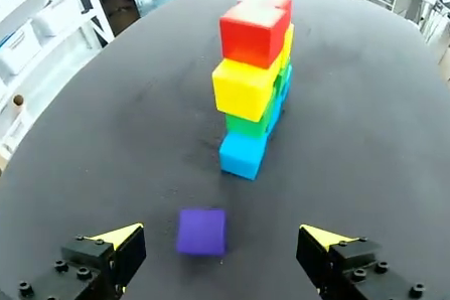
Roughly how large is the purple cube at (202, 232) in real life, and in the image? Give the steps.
Physical size ≈ 3.2 cm
Edges: (177, 232), (226, 232)
Size in the image = 226 - 177 = 49 px
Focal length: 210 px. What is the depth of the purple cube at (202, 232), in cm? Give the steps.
Distance from the camera = focal length · physical size / size in the image = 210 · 3.2 / 49 = 13.7 cm
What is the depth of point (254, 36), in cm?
10.1
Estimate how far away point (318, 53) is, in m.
0.265
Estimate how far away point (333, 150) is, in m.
0.186
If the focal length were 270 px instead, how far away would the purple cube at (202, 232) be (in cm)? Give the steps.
Distance from the camera = focal length · physical size / size in the image = 270 · 3.2 / 49 = 17.6 cm
